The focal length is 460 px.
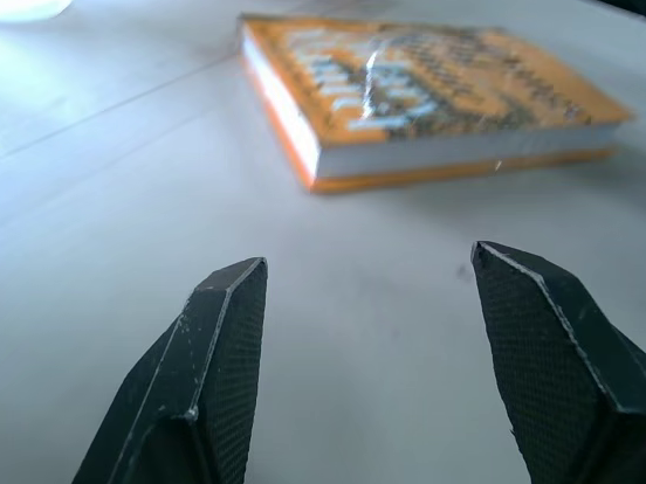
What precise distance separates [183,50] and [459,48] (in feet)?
0.65

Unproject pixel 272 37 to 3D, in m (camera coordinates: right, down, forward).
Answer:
(-0.033, -0.131, 0.295)

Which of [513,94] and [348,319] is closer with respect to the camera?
[348,319]

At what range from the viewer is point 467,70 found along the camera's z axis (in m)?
0.31

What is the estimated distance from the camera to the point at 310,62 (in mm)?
277

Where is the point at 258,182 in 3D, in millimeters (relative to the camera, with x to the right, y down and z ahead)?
(-34, -31, 241)

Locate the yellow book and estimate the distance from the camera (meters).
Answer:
(423,91), 0.273 meters

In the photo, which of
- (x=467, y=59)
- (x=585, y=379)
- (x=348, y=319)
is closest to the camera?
(x=585, y=379)

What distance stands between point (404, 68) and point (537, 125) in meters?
0.09

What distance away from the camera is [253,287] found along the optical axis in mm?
88

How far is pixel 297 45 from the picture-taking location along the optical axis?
292mm

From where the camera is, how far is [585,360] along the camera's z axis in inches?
2.41

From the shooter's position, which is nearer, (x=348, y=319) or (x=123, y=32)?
(x=348, y=319)

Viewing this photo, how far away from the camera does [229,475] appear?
68 mm

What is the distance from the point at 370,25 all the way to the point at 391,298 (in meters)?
0.23

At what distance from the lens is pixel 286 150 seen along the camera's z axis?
10.36 inches

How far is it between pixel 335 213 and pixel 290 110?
0.06 m

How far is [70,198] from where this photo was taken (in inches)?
8.34
